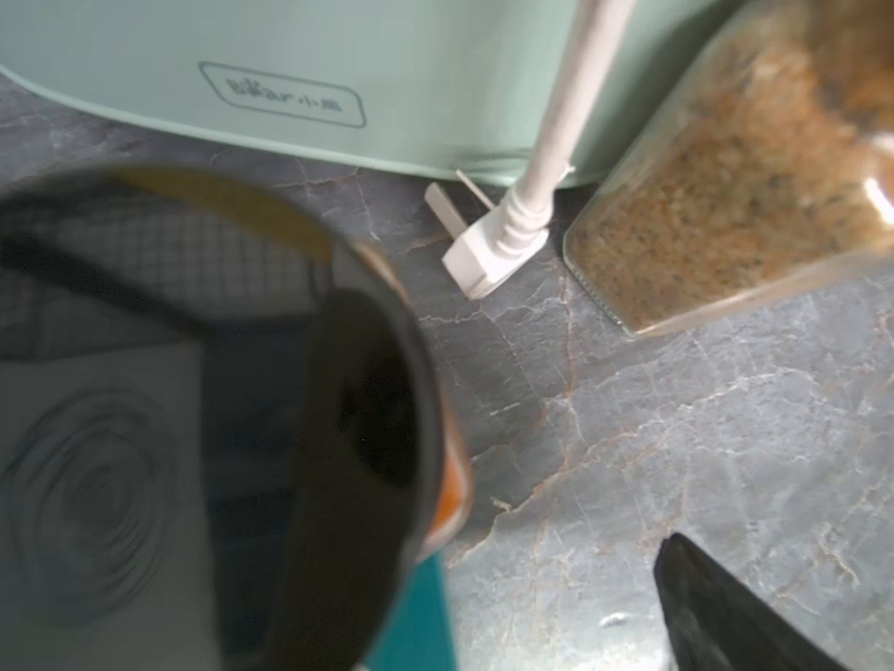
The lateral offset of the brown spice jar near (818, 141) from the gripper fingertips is 5 cm to the right.
